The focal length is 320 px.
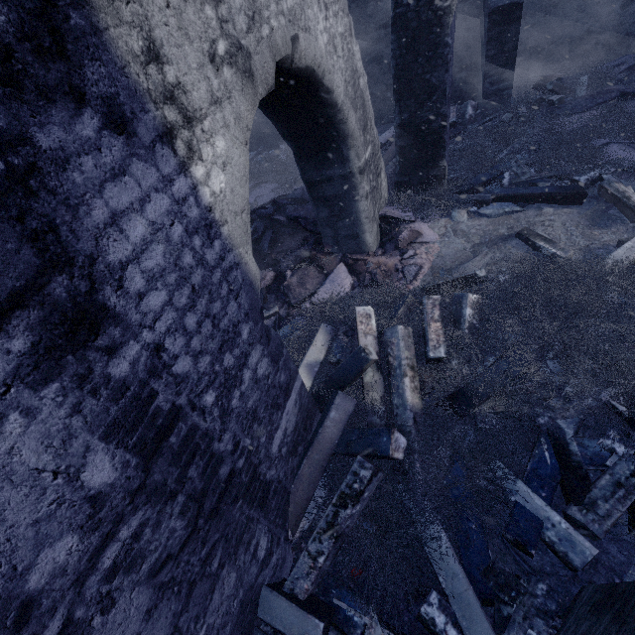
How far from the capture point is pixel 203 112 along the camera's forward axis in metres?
1.71

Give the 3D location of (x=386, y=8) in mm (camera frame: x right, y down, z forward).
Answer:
(1658, -7430, 7633)

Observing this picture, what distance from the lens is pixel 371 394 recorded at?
332cm

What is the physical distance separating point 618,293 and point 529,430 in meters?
1.85

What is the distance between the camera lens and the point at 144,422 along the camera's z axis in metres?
1.41

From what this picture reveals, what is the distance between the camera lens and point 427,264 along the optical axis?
16.0 ft

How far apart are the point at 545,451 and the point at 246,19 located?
395 centimetres

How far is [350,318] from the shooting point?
416cm

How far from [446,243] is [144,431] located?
4.90m

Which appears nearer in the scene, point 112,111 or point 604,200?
point 112,111

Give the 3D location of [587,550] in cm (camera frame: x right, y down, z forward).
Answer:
(192, 165, 226)

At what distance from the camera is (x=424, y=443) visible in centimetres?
294

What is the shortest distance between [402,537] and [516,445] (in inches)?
52.7

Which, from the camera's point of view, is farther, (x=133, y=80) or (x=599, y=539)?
(x=599, y=539)

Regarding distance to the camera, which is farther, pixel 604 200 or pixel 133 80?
pixel 604 200

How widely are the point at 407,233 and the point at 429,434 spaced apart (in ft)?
10.4

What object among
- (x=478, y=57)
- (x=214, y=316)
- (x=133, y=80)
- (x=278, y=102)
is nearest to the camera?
(x=133, y=80)

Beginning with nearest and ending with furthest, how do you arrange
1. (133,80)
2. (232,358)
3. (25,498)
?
(25,498) < (133,80) < (232,358)

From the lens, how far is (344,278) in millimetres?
4980

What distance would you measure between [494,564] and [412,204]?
4.93 meters

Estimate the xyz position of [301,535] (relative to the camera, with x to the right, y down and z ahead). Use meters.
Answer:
(-0.15, 2.04, 2.97)

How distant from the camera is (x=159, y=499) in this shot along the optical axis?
153cm

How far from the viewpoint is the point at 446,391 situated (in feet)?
10.7
